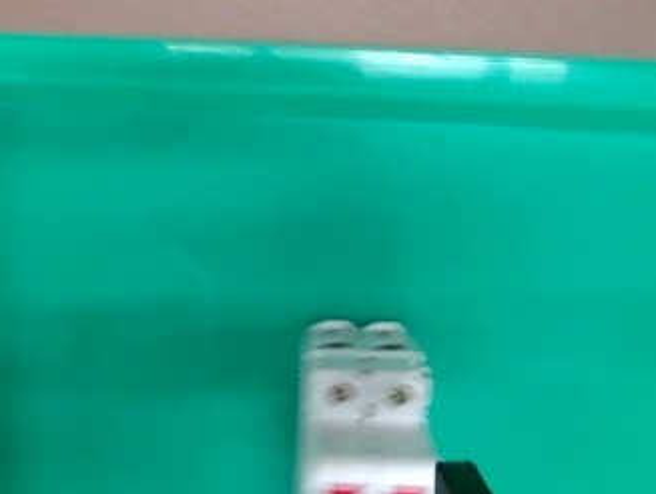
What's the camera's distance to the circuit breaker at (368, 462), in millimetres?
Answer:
Around 226 millimetres
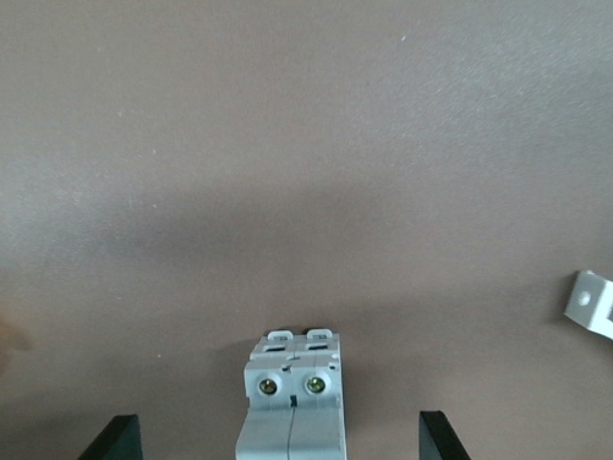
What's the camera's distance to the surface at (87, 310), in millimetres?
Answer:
Around 218 millimetres
